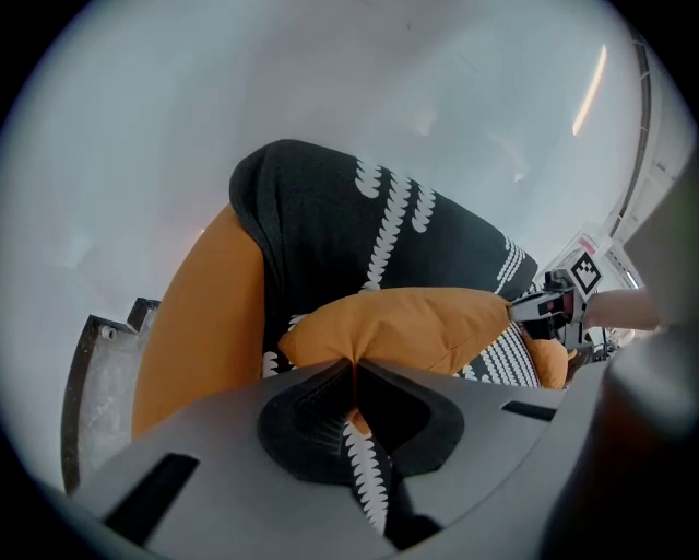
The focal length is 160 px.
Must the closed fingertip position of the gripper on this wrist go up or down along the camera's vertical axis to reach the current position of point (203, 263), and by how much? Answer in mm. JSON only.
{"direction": "up", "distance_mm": 74}

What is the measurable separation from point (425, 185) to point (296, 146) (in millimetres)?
271

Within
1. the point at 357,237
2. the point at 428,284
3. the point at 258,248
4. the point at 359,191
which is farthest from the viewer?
the point at 428,284

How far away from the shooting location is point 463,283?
0.47 metres

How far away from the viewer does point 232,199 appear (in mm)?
189

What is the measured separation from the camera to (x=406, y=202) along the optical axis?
28.3 cm

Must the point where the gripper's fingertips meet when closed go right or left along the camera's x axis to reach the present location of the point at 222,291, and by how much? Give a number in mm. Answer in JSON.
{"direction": "left", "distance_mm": 148}

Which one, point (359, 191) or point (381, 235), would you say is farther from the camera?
point (381, 235)

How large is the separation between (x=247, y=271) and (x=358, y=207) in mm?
195

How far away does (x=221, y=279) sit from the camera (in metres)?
0.15

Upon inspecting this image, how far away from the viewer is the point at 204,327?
121mm

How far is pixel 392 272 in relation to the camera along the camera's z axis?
1.168ft

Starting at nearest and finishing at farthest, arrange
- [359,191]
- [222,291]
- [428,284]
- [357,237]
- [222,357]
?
[222,357] < [222,291] < [359,191] < [357,237] < [428,284]

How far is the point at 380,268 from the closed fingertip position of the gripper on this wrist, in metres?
0.25

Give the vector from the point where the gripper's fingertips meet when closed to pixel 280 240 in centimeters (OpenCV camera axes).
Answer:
(-11.9, -11.6, 12.8)

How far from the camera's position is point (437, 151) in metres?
0.27

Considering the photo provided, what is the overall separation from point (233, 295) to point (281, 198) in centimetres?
15.2

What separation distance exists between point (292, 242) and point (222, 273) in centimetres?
11.9

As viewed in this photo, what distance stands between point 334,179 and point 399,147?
0.15 metres

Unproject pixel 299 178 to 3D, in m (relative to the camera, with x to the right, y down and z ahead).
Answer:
(-0.077, -0.150, 0.214)

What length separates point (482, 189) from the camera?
0.34m

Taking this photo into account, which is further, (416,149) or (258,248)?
(416,149)

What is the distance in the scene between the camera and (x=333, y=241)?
27.5 cm

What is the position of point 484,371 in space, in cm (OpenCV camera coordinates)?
(38.1, 26.2, 36.4)

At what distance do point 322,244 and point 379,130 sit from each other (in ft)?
0.75

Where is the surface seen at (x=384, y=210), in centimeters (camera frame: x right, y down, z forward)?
(5.8, -12.5, 27.7)

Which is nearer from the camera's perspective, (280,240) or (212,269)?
(212,269)
